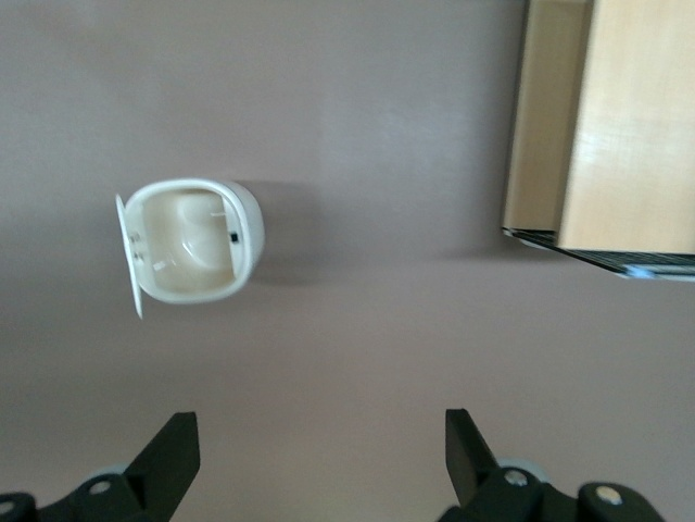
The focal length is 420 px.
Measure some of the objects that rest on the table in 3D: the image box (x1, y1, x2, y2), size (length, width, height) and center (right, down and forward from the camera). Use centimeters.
1. white plastic container: [116, 178, 265, 318]; [13.2, 13.0, 14.1]; [-16.8, -3.3, 50.6] cm

